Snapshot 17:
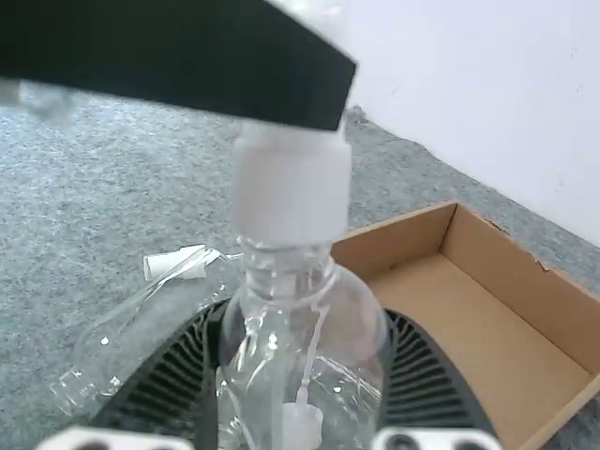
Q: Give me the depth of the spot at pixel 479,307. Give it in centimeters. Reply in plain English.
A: Looks like 32.7 centimetres.
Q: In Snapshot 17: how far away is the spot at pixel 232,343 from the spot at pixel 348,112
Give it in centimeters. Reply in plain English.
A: 51.8 centimetres or so.
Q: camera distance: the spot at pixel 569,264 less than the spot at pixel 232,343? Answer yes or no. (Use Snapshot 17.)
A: no
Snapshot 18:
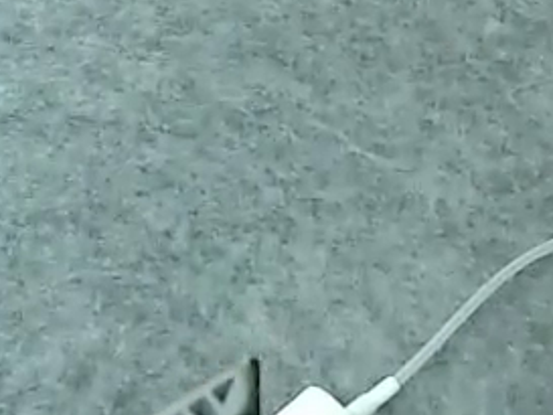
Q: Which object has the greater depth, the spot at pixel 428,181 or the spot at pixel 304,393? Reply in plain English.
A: The farther one is the spot at pixel 428,181.
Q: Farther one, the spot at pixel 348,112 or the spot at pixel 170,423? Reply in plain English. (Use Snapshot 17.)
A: It's the spot at pixel 348,112.
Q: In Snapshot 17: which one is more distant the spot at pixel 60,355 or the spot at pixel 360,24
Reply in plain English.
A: The spot at pixel 360,24 is further away.
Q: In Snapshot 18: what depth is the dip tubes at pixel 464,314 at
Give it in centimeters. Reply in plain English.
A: That's 22.3 centimetres.
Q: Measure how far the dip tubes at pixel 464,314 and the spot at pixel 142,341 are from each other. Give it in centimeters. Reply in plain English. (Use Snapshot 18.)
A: 7.9 centimetres
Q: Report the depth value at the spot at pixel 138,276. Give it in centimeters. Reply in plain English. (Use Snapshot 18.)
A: It's about 22.5 centimetres away.
